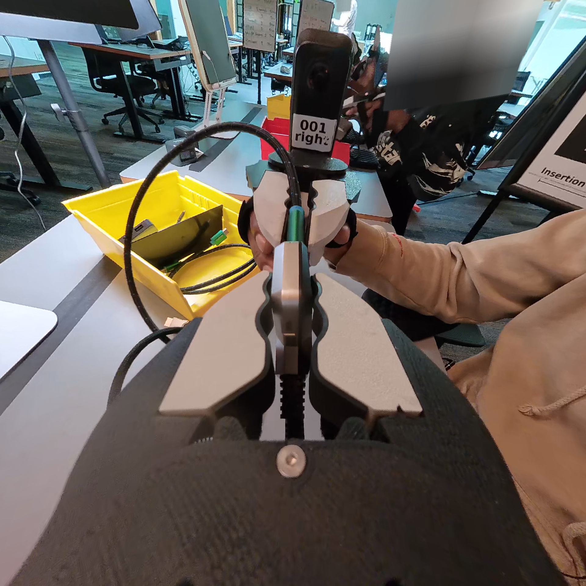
Q: Checking: how far is point column 66, row 123 from my camera right now in cm?
A: 284.1
Q: Between point column 428, row 405 and point column 472, row 400, what's closest to the camera?
A: point column 428, row 405
Q: Tell me the distance from the viewpoint to point column 443, row 227. Give it in cm.
A: 221.6
